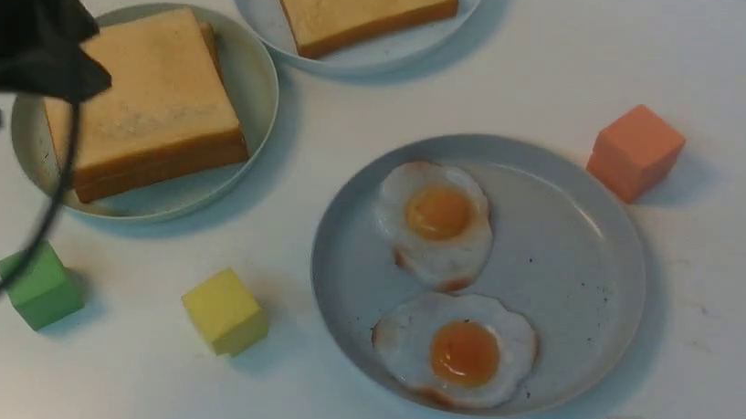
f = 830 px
- left or right: which way does the mint-green plate at (159, 202) go to reach the grey-blue plate at (564, 266)? Format: JSON
- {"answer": "right"}
- Fingers open to 5 cm. Is the fried egg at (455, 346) too wide for them? Format: JSON
- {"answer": true}
- Imagine someone sliding the fried egg over to the mint-green plate at (159, 202). Right or left, in the image? Format: JSON
- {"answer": "left"}
- Work out the camera-relative left/right, up/down and forward/back move that takes the fried egg at (455, 346) to the spot where the toast slice at (162, 131) is. I need it in cm. Use signs: + is left and down and forward. Format: JSON
- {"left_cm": 17.2, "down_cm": -13.4, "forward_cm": 6.9}
